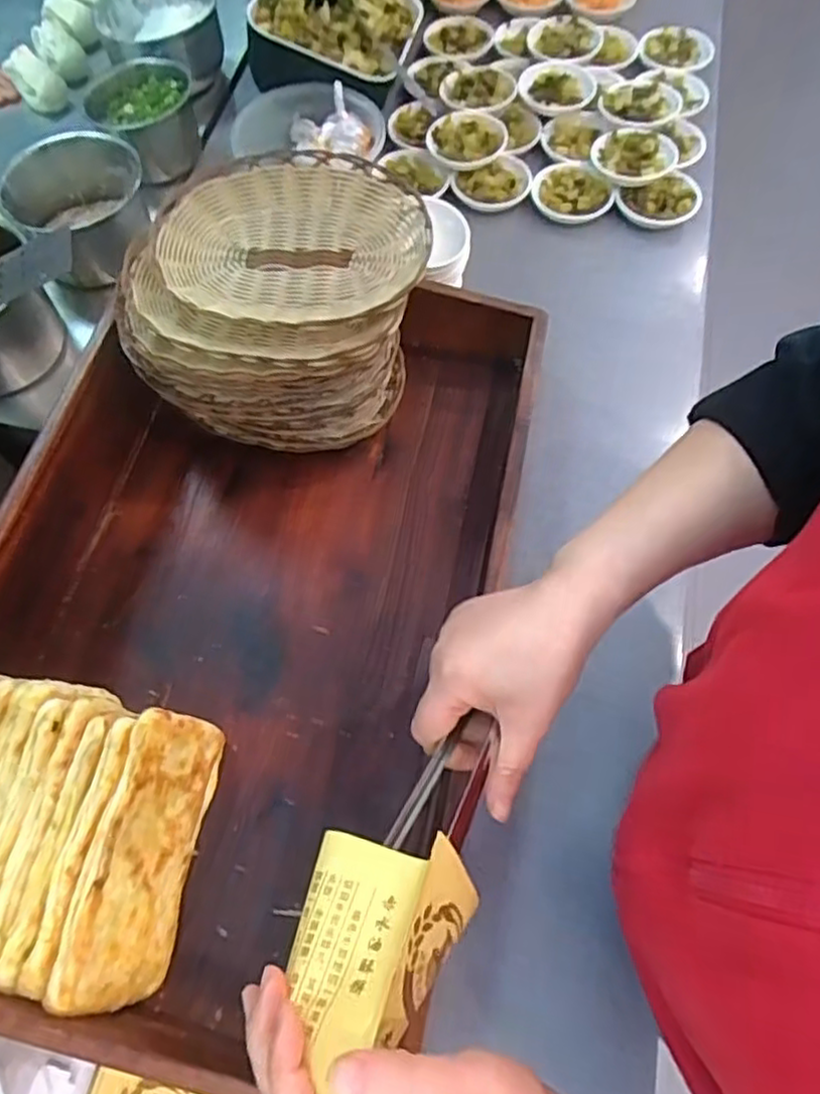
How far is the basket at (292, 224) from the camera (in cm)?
53.8
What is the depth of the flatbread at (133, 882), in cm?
46.1
